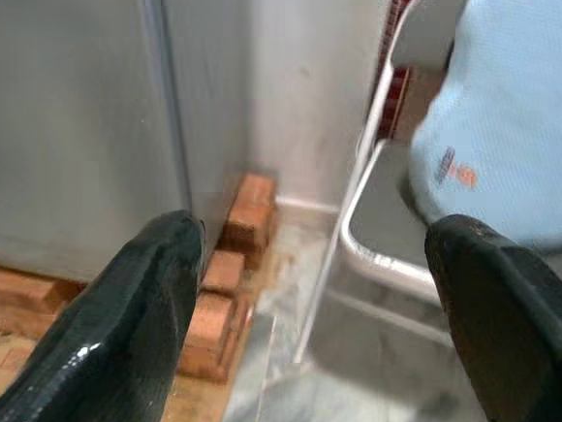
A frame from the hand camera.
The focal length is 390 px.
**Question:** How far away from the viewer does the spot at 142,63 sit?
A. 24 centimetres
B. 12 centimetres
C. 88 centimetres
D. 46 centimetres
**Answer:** D. 46 centimetres

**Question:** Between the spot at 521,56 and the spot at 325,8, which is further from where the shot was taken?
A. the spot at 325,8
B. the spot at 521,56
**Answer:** A. the spot at 325,8

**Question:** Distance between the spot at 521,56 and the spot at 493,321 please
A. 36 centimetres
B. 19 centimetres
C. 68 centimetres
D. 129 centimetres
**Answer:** C. 68 centimetres

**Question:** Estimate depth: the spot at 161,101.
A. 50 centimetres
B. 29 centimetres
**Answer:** A. 50 centimetres

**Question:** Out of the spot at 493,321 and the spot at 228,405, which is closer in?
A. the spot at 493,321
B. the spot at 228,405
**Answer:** A. the spot at 493,321

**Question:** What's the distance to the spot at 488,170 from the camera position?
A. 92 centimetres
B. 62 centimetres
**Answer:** B. 62 centimetres

